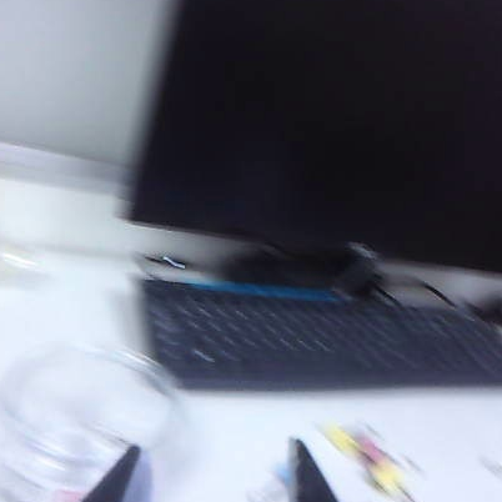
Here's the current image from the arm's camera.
Depth-wise, along the approach, the clips seen at (x=377, y=462) lies in front of the fingers by 23.7 centimetres.
To point right at the clips seen at (x=377, y=462), I need to shift 8.6 centimetres right and 29.2 centimetres down.
